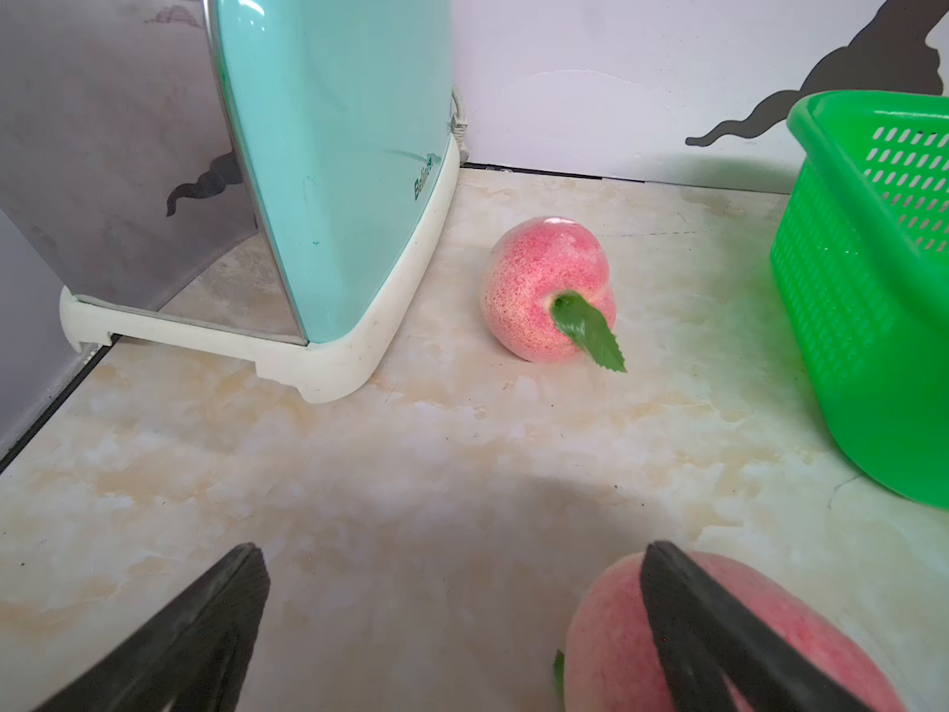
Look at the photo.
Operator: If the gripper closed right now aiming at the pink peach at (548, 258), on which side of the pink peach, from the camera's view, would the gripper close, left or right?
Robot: left
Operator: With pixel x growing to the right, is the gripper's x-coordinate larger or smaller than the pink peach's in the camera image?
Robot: smaller
